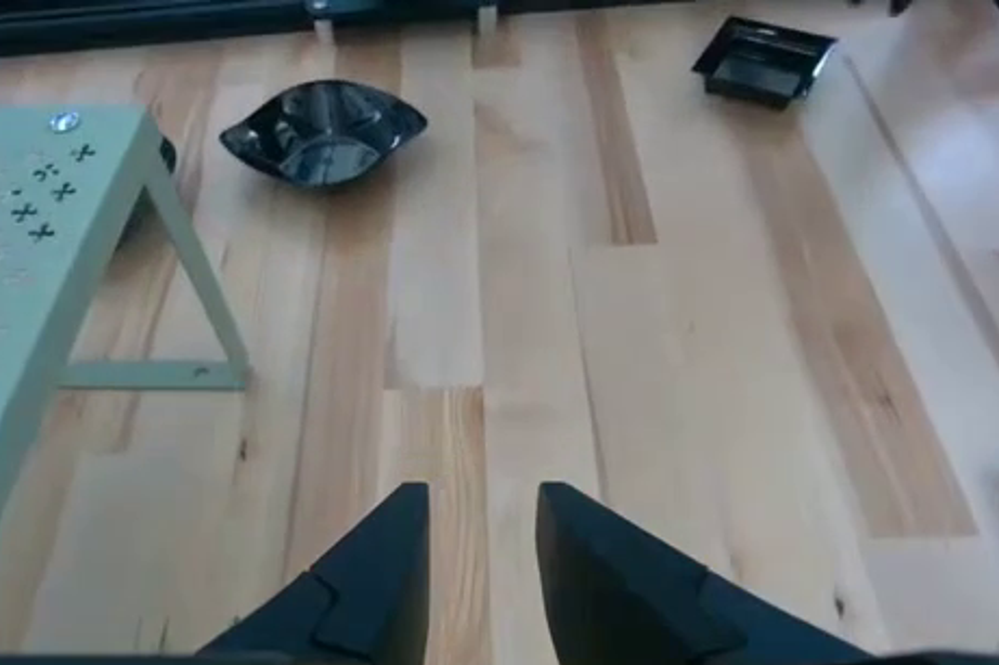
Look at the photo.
Prompt: Hit the glossy black plate at (x=315, y=139) from its left side, as seen in the image: would it move toward the picture's middle? Return JSON.
Response: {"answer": "yes"}

Prompt: Would cropping away the left half of this picture keep the glossy black plate at (x=315, y=139) in view? Return JSON.
Response: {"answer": "no"}

